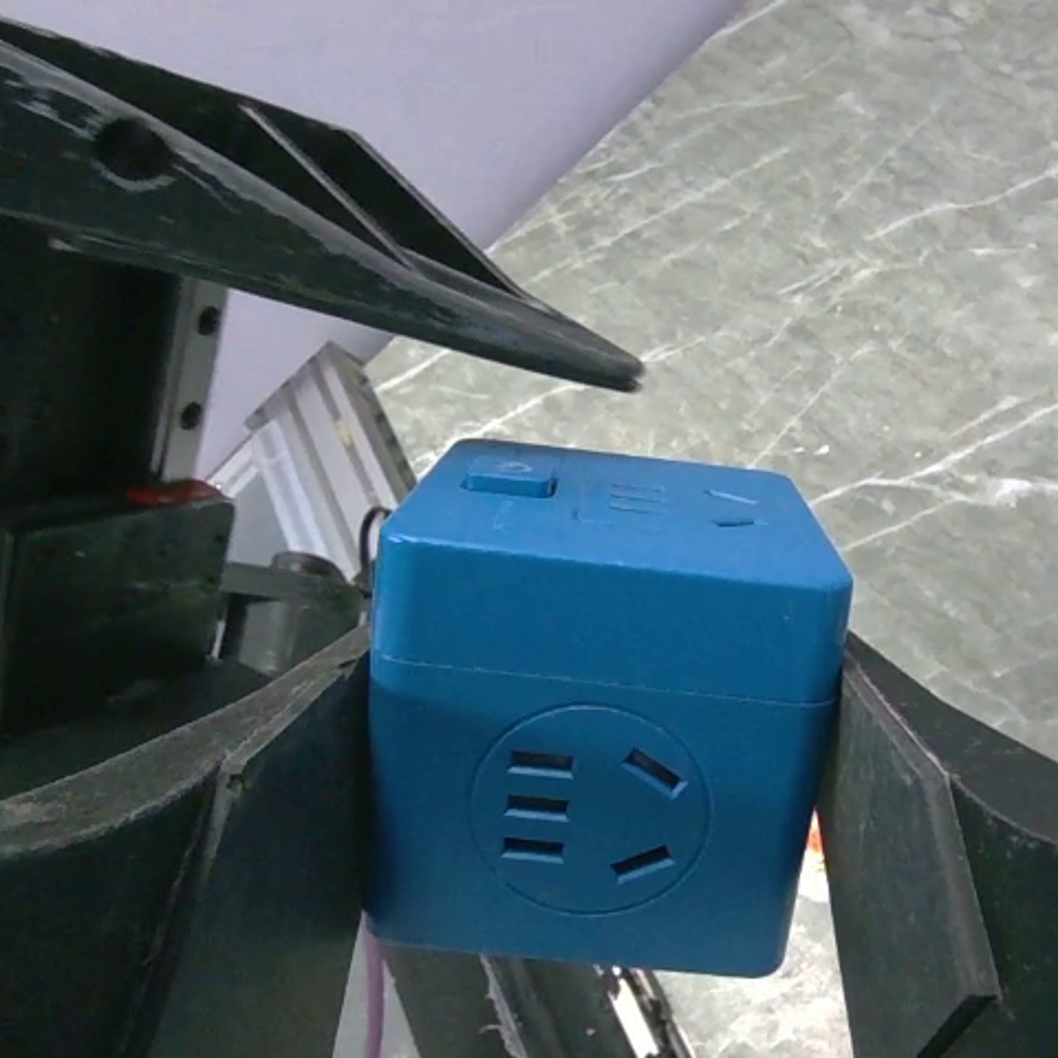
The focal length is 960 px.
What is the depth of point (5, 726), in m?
0.17
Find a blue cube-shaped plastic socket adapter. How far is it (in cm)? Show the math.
Location: (611, 589)
Edges: (371, 685), (829, 733)
Size in the image = √((829 - 371)² + (733 - 685)²) = 461 px
Actual size ≈ 5.7 cm
Distance from the camera = focal length × actual size / size in the image = 960 × 5.7 / 461 = 11.9 cm
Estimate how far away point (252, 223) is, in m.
0.13
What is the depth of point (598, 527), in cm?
12.3
